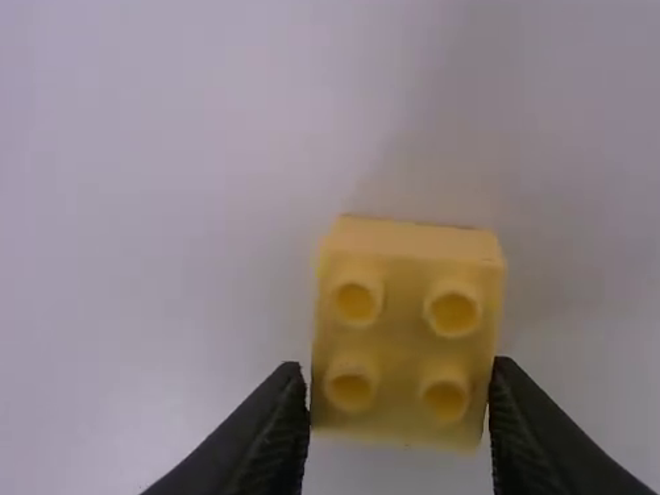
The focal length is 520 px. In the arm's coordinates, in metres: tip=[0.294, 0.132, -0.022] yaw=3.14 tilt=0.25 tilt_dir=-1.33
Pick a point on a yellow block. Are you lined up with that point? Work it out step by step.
Yellow block: at (411, 331)
Going straight down, the gripper lands at: (399, 388)
Offset right in the picture ≈ 0.003 m
Offset up in the picture ≈ 0.014 m
Picture right, in the arm's axes = (cos(yaw), sin(yaw)) = (cos(3.14), sin(3.14)) = (-1.000, 0.002)
Picture up, in the arm's axes = (-sin(yaw), cos(yaw)) = (-0.002, -1.000)
Move = offset right × picture right + offset up × picture up = 0.003 × (-1.000, 0.002) + 0.014 × (-0.002, -1.000) = (-0.003, -0.014) m
Goal = tip + move = (0.294, 0.132) + (-0.003, -0.014) = (0.291, 0.118) m
Distance to move = √((-0.003)² + (-0.014)²) = 0.014 m
Lined up (within 0.02 m)? 0.014 < 0.02, so yes
